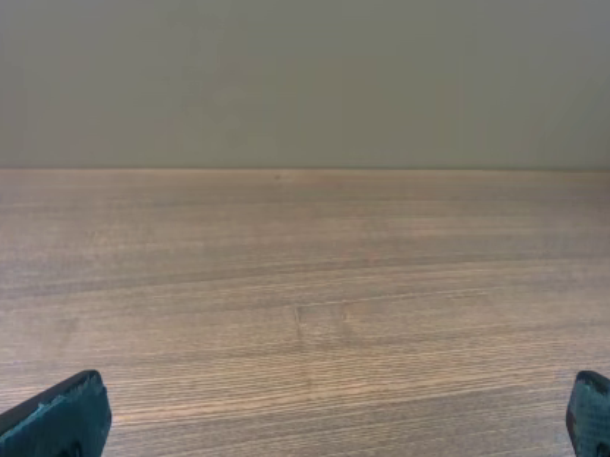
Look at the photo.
Query: What's the distance to the spot at column 557, row 245 from the camera position?
Result: 496 millimetres.
Query: How far is the spot at column 490, row 390 from the spot at column 274, row 119?
Result: 402 millimetres.
Query: Tell me the depth offset from the spot at column 427, row 366 to the spot at column 274, row 119.
Result: 254 millimetres.
Query: Which object, the spot at column 313, row 37 or the spot at column 575, row 166, has more distance to the camera?
Result: The spot at column 575, row 166.
